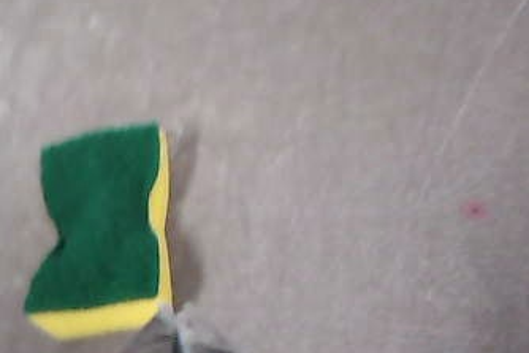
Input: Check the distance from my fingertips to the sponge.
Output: 192 mm
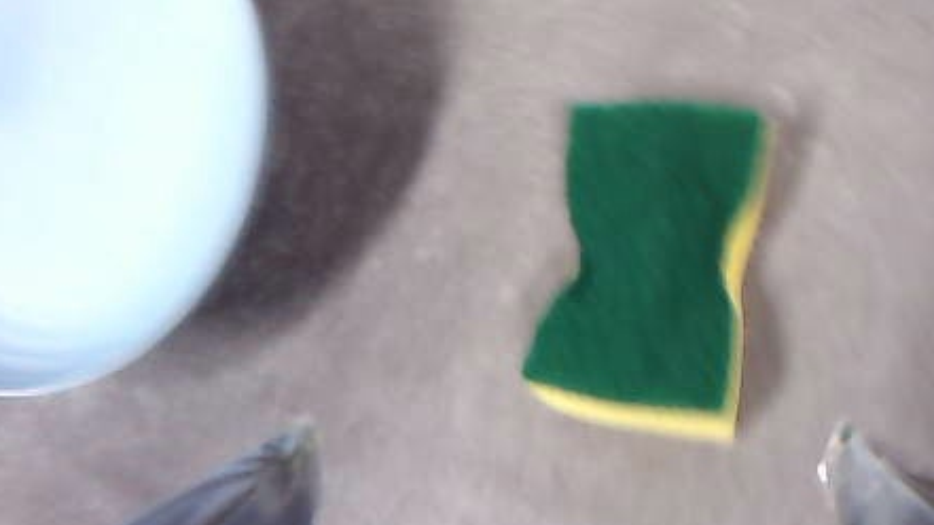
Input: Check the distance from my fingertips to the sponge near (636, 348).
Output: 158 mm
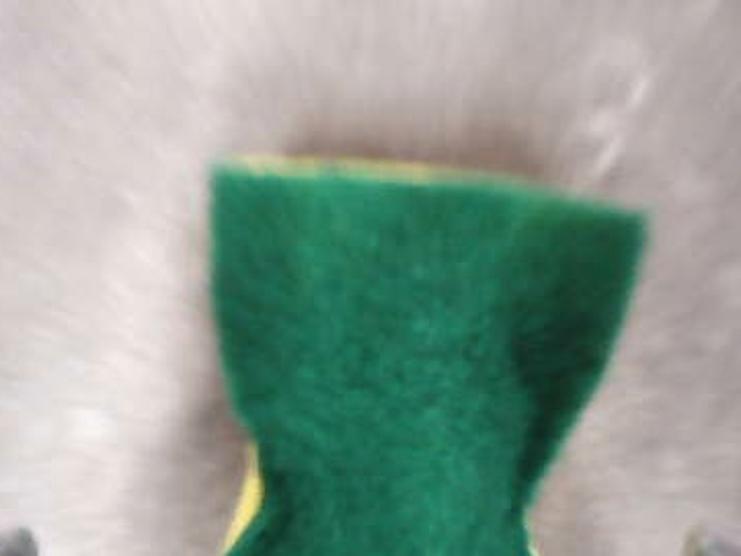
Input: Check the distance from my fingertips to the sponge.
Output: 36 mm
